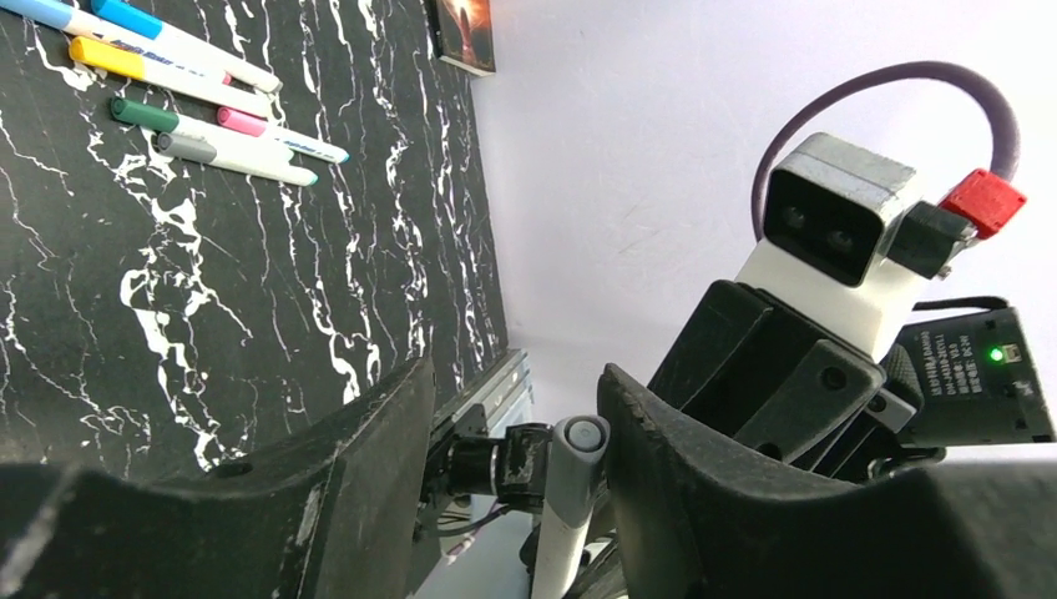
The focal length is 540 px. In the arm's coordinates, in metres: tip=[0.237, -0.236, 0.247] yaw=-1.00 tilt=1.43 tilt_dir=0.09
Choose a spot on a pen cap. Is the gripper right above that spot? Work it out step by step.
Pen cap: at (133, 112)
Spot straight below the gripper: left of the image
Error right in the image ≈ 0.039 m
Error up in the image ≈ 0.145 m
Image right, in the arm's axes = (cos(yaw), sin(yaw)) = (cos(-1.00), sin(-1.00)) = (0.540, -0.841)
Image up, in the arm's axes = (-sin(yaw), cos(yaw)) = (0.841, 0.540)
Move = error right × image right + error up × image up = 0.039 × (0.540, -0.841) + 0.145 × (0.841, 0.540) = (0.143, 0.046) m
Goal = tip + move = (0.237, -0.236) + (0.143, 0.046) = (0.380, -0.190) m
Distance to move = √(0.143² + 0.046²) = 0.150 m
Lined up (within 0.02 m)? 0.150 ≥ 0.02, so no
